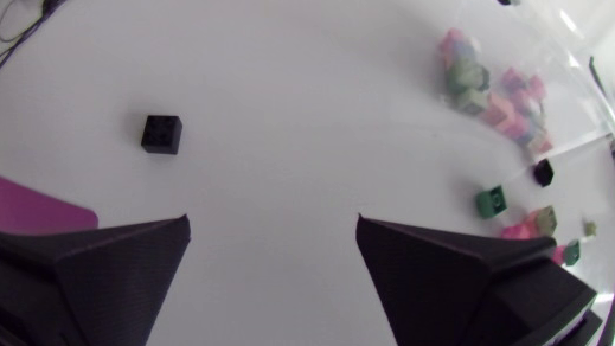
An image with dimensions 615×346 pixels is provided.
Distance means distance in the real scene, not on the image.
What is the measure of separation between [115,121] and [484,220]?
43.0 centimetres

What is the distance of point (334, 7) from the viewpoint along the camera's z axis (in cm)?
32.4

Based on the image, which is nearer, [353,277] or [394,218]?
[353,277]

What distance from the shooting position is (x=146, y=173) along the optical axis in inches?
8.58

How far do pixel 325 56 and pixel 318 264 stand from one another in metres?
0.23

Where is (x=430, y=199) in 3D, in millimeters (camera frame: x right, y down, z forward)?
(131, 29, 263)

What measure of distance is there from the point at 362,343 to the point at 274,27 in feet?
1.17

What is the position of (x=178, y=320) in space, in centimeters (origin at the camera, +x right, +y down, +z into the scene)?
(-10.6, 13.1, 18.7)

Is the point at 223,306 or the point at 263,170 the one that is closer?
the point at 223,306

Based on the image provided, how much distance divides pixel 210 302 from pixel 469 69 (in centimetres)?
37.4

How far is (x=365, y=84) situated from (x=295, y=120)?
9.6 centimetres

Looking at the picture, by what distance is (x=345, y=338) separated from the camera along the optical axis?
210mm

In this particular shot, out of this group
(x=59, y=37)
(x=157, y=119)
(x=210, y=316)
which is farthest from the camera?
(x=59, y=37)

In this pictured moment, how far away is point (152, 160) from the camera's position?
0.22m

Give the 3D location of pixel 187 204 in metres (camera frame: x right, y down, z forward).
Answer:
(-0.104, 0.029, 0.218)

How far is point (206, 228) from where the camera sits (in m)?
0.22

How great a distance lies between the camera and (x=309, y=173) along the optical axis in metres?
0.25

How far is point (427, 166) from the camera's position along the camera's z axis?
273 mm

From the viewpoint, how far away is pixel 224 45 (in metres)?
0.27

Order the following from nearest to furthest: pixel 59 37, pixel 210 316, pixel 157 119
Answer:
pixel 210 316
pixel 157 119
pixel 59 37

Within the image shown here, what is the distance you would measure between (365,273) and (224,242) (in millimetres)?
128

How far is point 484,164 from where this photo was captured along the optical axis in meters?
0.29

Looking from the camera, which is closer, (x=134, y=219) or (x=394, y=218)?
(x=134, y=219)
